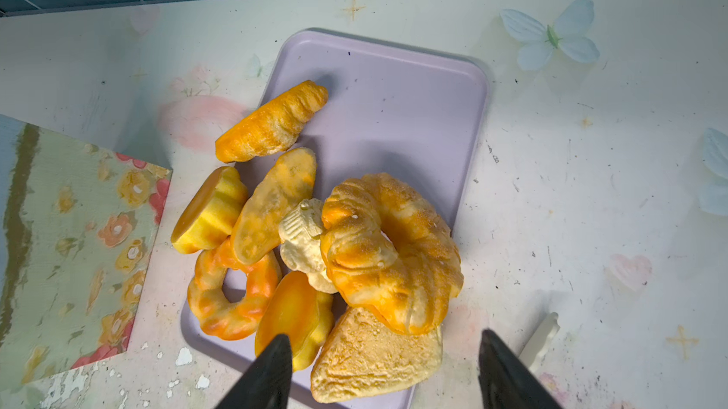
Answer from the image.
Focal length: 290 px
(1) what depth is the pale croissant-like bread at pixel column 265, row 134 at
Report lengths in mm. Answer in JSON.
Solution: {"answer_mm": 310}
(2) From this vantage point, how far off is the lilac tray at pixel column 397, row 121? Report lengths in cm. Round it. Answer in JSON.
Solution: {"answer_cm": 35}
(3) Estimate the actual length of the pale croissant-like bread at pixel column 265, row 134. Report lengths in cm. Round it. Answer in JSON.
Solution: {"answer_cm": 14}
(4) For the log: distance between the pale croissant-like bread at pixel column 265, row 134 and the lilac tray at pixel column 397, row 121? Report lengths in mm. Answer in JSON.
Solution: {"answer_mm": 150}
